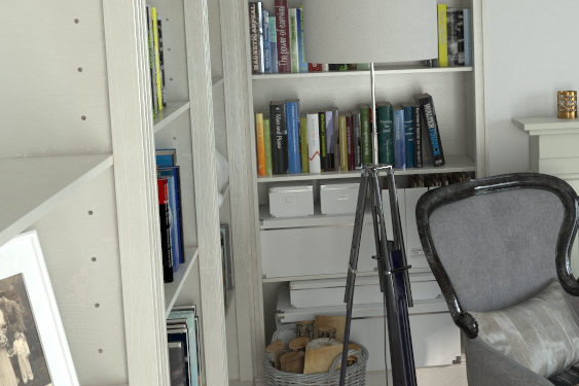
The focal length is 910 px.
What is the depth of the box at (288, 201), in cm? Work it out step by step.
Opposite edges: (269, 201), (313, 201)
Real size ≈ 18.5 cm
Size in the image = 313 − 269 = 44 px
Distance = focal length × real size / size in the image = 910 × 18.5 / 44 = 382.6 cm
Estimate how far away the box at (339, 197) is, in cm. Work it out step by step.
Opposite edges: (320, 197), (357, 197)
Real size ≈ 15.8 cm
Size in the image = 357 − 320 = 37 px
Distance = focal length × real size / size in the image = 910 × 15.8 / 37 = 388.6 cm
